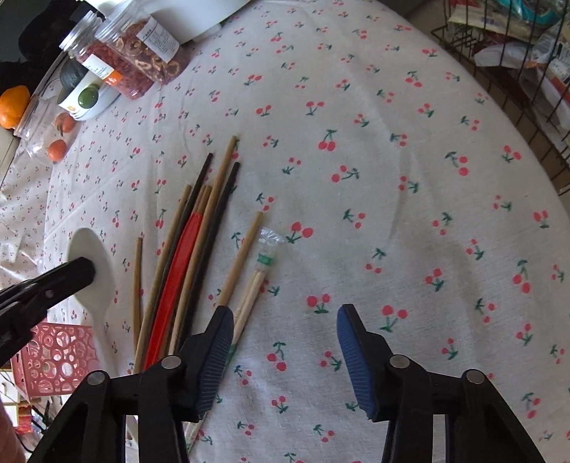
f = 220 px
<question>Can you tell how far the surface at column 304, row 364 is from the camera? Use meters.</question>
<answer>0.144</answer>
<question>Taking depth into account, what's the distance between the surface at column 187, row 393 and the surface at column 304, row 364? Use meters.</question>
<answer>0.090</answer>
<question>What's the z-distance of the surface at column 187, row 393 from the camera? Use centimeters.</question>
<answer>6.8</answer>
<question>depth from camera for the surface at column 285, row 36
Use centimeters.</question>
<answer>21.4</answer>
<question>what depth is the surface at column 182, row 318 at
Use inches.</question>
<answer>6.9</answer>
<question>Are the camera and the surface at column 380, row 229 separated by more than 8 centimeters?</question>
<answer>Yes</answer>
